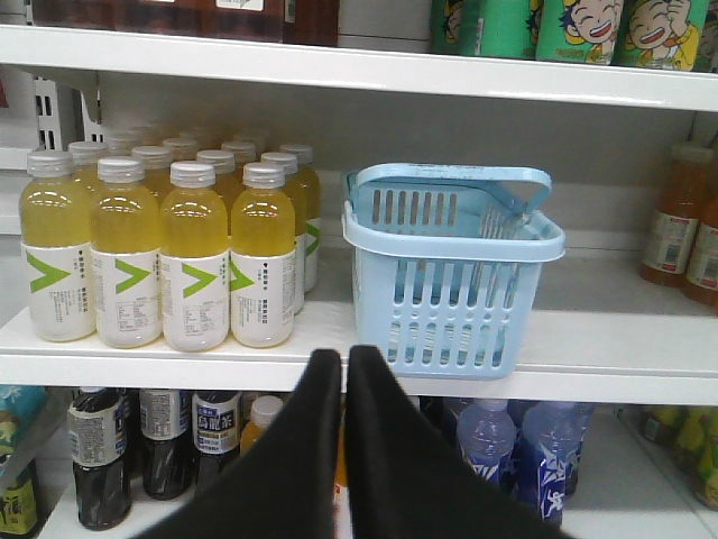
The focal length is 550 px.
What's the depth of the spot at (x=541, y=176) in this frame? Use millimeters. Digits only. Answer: 475
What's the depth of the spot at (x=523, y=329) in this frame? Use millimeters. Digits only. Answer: 513
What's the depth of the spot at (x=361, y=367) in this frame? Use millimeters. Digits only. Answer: 76
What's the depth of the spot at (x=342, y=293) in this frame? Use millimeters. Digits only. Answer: 650
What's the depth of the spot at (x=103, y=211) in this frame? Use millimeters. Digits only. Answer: 505
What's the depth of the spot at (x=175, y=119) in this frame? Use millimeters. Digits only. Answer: 800
